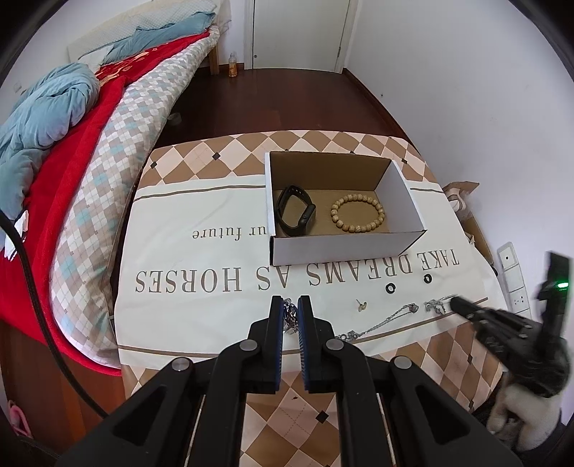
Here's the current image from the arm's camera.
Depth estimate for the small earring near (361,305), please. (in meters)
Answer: 0.246 m
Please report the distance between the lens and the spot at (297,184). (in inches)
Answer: 12.1 in
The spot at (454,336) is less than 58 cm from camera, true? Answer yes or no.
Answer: Yes
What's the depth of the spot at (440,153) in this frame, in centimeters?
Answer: 85.3 cm
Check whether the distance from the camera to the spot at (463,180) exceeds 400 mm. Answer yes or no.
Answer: Yes
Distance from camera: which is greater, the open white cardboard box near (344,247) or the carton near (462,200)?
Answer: The carton
